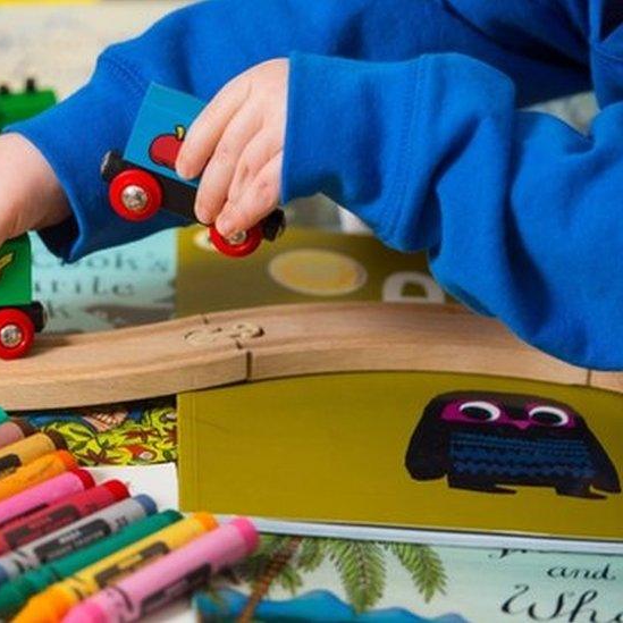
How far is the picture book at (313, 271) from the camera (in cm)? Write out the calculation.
Opposite edges: (176, 275), (427, 264)
True size ~ 10.6 cm
Size in the image = sqrt((427 - 176)**2 + (275 - 264)**2) = 251 px
Focal length ~ 2850 px
Distance from the camera = focal length * true size / size in the image = 2850 * 10.6 / 251 = 120.4 cm
